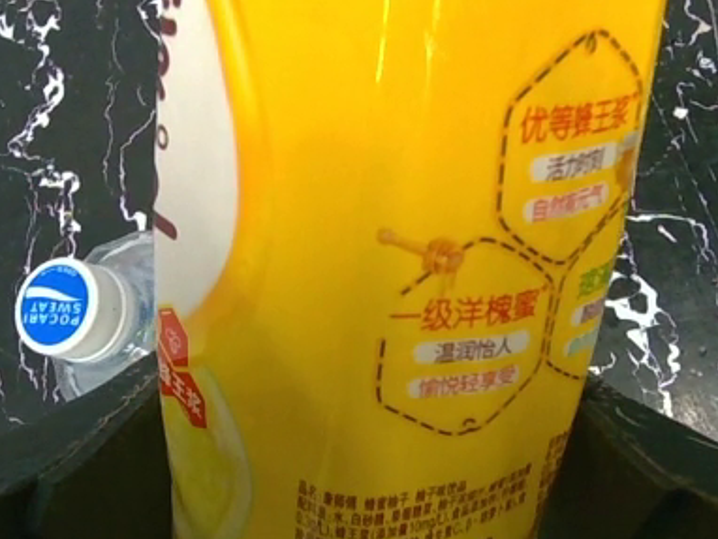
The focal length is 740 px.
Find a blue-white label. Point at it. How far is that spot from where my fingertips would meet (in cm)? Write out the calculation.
Where the fingertips would meet: pixel (361, 350), depth ≈ 14.9 cm
Blue-white label: pixel (57, 293), depth ≈ 21.7 cm
Ahead = object depth - fingertip depth = 21.7 - 14.9 = 6.8 cm
Right of the fingertips ≈ -9.1 cm
Down from the fingertips ≈ -0.8 cm
Straight-line distance = √(ahead² + right² + down²) = √(6.8² + (-9.1)² + (-0.8)²) = 11.4 cm
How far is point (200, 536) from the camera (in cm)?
9.6
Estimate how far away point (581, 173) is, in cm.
7.4
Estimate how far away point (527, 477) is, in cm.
9.2
